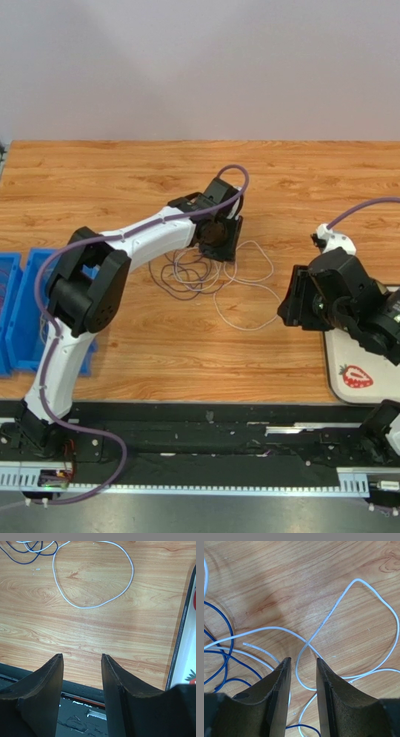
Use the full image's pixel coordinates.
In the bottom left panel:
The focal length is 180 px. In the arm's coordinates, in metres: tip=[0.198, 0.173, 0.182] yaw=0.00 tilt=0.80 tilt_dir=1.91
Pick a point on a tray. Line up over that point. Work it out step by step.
Tray: pixel (188, 663)
Where the gripper would land: (114, 635)
Offset right in the image ≈ 0.116 m
Offset up in the image ≈ -0.040 m
Image right, in the arm's axes = (cos(yaw), sin(yaw)) = (cos(0.00), sin(0.00)) = (1.000, 0.000)
Image up, in the arm's axes = (-sin(yaw), cos(yaw)) = (0.000, 1.000)
Move = offset right × image right + offset up × image up = 0.116 × (1.000, 0.000) + (-0.040) × (0.000, 1.000) = (0.116, -0.040) m
Target = tip + move = (0.198, 0.173) + (0.116, -0.040) = (0.314, 0.133) m
Distance to move = √(0.116² + (-0.040)²) = 0.123 m
Already lined up (within 0.02 m)? 0.123 ≥ 0.02, so no
